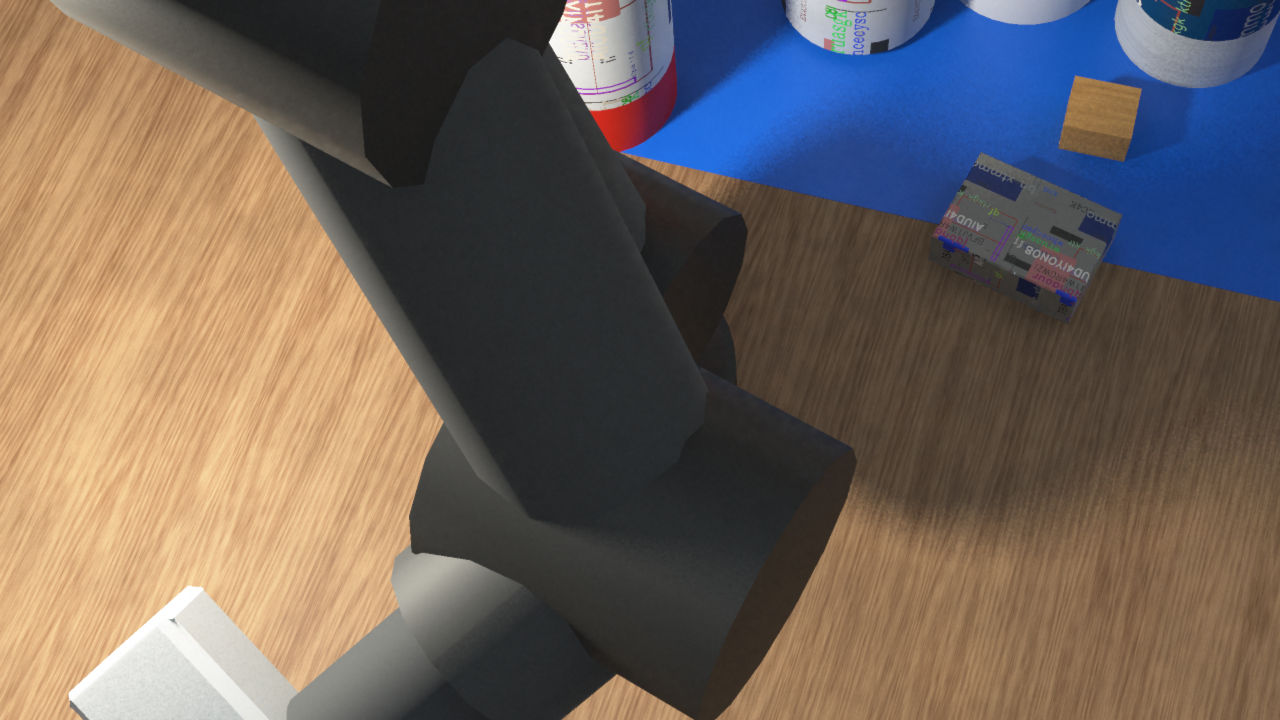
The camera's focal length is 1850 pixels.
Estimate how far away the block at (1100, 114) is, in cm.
87.5
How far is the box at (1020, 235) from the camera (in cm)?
85.6
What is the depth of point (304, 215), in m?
0.922
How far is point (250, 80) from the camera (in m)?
0.433
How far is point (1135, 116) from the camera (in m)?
0.892
